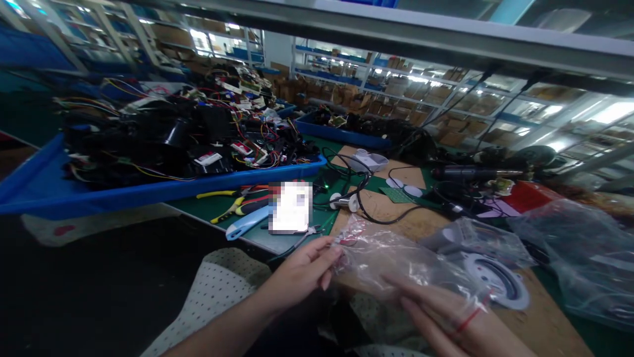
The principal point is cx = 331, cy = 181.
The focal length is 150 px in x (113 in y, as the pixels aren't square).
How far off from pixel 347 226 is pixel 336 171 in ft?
0.976

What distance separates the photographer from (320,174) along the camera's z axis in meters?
0.518

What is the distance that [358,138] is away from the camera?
0.785 m

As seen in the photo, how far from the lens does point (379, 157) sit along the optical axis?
0.623 metres

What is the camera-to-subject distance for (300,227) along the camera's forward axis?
0.331m

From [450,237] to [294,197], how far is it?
33.6 cm

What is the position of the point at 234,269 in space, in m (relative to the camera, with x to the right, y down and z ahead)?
(-0.291, 0.350, 0.462)

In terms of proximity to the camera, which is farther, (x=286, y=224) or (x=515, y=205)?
(x=515, y=205)

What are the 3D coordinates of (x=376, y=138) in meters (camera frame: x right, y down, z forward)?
(0.232, -0.289, 0.778)

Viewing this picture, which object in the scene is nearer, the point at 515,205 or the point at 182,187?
the point at 182,187

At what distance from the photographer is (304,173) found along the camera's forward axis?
1.577ft

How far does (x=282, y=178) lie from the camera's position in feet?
1.465

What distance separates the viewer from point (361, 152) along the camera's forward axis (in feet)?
1.854

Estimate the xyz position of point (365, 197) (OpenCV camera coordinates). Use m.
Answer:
(0.101, 0.061, 0.451)

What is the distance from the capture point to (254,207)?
354mm

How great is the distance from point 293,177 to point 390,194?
1.021 ft

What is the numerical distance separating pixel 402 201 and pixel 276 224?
362 mm

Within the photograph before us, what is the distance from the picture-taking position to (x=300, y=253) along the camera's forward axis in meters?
0.225

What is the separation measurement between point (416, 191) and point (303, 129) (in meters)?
0.632

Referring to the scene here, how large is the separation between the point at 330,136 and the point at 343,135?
0.065 metres
